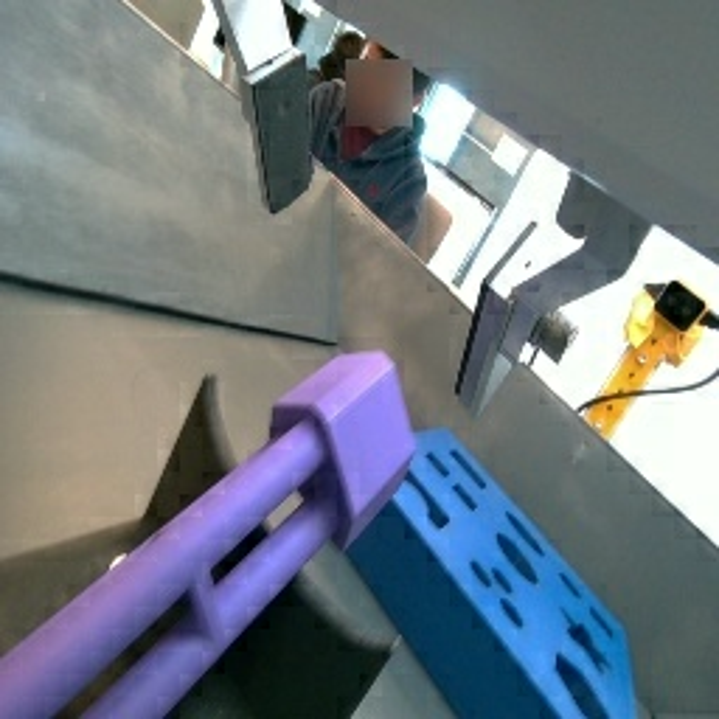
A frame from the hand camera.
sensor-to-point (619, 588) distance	19.1 in.
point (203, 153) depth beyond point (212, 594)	11.9 in.
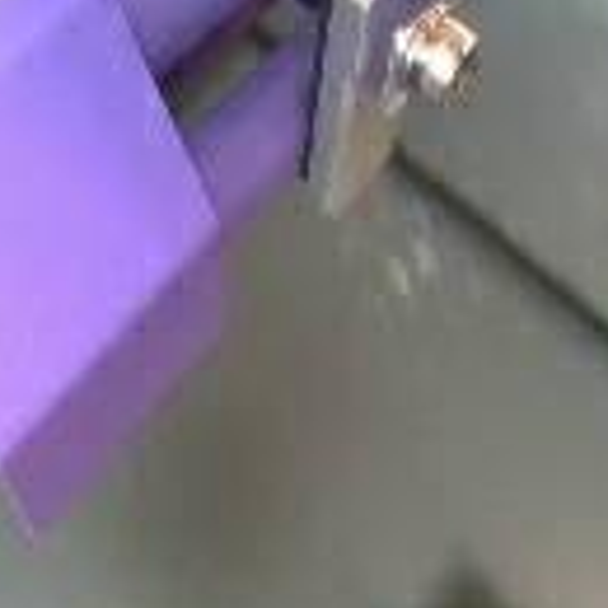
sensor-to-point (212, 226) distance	4.8 in.
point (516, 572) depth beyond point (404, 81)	7.1 in.
